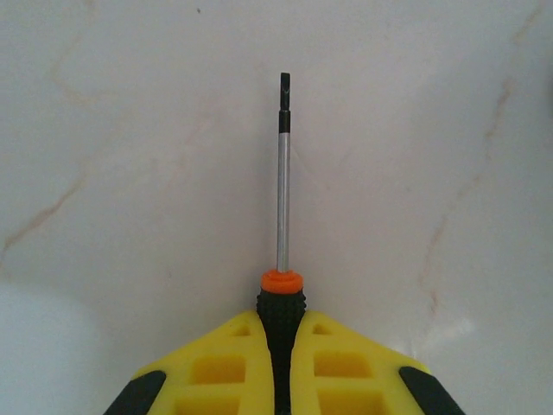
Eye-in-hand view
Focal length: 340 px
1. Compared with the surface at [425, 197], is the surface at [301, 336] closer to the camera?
yep
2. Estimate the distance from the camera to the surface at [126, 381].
97 mm
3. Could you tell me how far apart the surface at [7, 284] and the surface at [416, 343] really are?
118 mm
